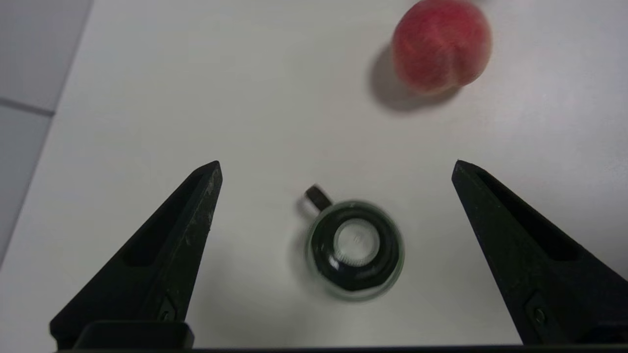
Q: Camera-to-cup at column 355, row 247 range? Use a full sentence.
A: In camera coordinates, the cup at column 355, row 247 has a depth of 24.2 centimeters.
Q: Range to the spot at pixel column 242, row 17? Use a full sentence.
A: The spot at pixel column 242, row 17 appears at a camera distance of 32.9 centimeters.
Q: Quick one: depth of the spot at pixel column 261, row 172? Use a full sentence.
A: From where the picture was taken, the spot at pixel column 261, row 172 is about 31.3 centimeters away.
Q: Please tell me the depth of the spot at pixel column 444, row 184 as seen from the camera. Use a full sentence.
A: The camera sees the spot at pixel column 444, row 184 at a depth of 27.5 centimeters.
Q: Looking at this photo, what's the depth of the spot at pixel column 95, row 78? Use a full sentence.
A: The distance from the camera to the spot at pixel column 95, row 78 is 36.4 centimeters.
